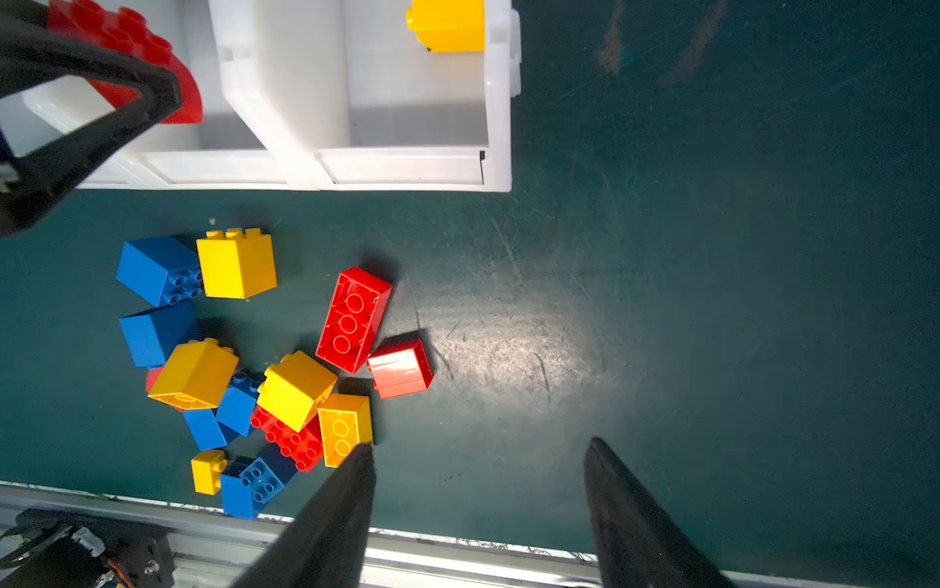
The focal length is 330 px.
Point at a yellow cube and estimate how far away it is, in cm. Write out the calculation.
Position in the image: (344, 417)
Edge pixels: (321, 432), (371, 427)
Size in pixels = √((371 − 321)² + (432 − 427)²) = 50 px
Actual size ≈ 3.7 cm
Distance from the camera = focal length × actual size ÷ size in pixels = 330 × 3.7 ÷ 50 = 24.4 cm
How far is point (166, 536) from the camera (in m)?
0.34
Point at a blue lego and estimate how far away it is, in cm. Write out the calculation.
Position in the image: (158, 268)
Edge pixels: (153, 238), (163, 305)
Size in pixels = √((163 − 153)² + (305 − 238)²) = 68 px
Actual size ≈ 4.8 cm
Distance from the camera = focal length × actual size ÷ size in pixels = 330 × 4.8 ÷ 68 = 23.3 cm
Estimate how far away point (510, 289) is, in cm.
22.7
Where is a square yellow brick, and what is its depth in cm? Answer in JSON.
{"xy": [236, 254], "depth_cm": 22.5}
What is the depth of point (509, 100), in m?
0.14
